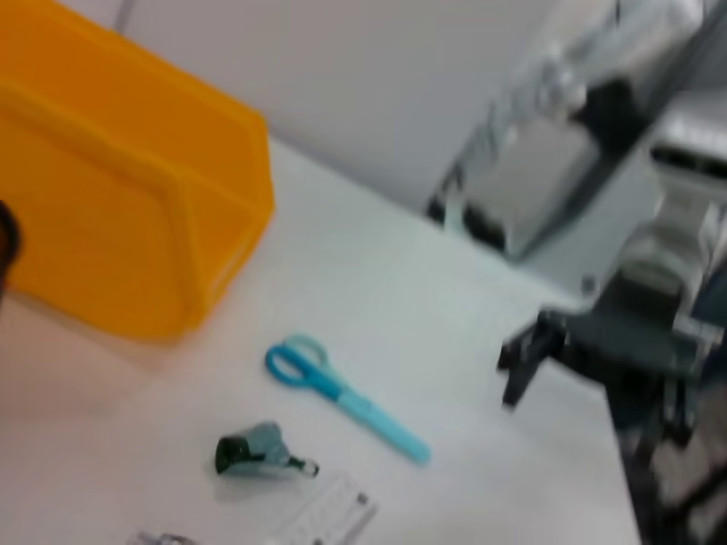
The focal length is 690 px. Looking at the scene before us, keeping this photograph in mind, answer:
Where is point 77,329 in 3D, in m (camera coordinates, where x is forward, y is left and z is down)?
(0.395, 0.157, 0.031)

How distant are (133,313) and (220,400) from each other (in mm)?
70

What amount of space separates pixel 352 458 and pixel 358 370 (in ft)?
0.273

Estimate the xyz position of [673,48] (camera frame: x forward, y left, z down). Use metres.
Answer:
(1.809, -0.821, -0.589)

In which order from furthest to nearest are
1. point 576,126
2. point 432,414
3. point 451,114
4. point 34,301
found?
point 576,126 > point 451,114 > point 432,414 > point 34,301

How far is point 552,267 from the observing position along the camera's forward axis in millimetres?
2104

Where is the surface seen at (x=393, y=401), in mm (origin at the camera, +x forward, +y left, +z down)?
(473, -26, 86)

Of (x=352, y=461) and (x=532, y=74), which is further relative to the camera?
(x=532, y=74)

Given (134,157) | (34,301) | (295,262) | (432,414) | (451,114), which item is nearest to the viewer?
(134,157)

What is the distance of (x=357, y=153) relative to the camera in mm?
796

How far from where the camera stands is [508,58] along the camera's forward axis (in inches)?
28.50

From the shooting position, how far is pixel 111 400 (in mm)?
366

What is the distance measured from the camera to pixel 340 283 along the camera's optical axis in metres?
0.570

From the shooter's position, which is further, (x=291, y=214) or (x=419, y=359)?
(x=291, y=214)

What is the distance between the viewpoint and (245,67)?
0.763 meters

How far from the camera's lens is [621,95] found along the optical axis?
5.973 feet

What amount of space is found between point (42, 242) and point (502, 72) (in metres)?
0.520

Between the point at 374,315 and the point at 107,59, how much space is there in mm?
266

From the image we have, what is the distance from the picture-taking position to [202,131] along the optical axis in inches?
18.05

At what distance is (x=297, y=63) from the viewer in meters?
0.754

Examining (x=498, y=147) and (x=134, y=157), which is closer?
(x=134, y=157)

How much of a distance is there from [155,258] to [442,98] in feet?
1.554

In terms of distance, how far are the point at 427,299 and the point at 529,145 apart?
1.958 meters
